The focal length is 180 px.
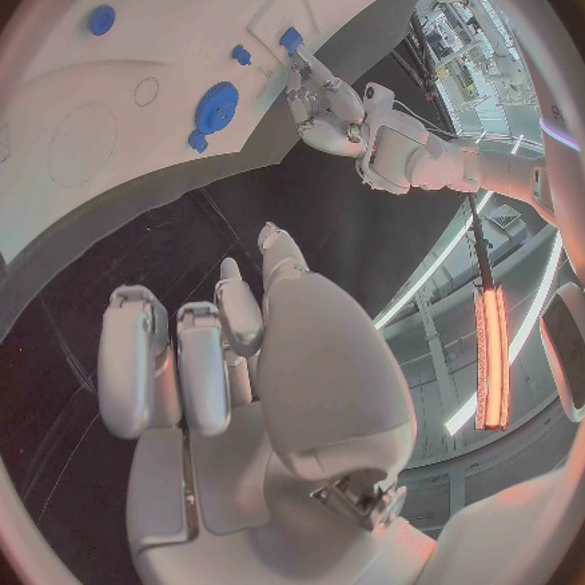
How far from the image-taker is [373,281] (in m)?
1.12

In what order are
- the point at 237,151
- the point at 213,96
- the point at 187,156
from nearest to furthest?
the point at 213,96 → the point at 187,156 → the point at 237,151

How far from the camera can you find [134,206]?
0.17 meters

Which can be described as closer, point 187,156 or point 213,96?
point 213,96

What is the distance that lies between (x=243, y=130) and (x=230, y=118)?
0.368ft

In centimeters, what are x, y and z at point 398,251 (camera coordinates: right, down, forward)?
(64.6, -19.6, 97.7)

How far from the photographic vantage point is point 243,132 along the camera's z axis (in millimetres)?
283

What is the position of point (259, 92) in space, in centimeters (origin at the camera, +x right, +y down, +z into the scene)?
(-4.8, -25.6, 21.6)

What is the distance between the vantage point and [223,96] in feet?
0.50

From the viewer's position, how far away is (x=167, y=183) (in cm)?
20.8

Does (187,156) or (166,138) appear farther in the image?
(187,156)

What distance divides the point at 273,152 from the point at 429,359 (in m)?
3.01

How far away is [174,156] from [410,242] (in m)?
1.15

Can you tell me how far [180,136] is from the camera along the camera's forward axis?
162mm

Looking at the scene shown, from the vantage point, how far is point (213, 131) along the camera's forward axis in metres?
0.18

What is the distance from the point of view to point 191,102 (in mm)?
133

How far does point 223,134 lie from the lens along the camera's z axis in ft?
0.78

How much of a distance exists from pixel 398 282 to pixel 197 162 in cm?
123.4

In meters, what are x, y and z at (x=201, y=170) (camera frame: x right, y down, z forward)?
(-0.160, -0.175, 0.265)

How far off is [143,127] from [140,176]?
61 millimetres

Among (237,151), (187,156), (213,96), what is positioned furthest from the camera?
(237,151)

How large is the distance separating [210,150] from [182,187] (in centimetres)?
7.0
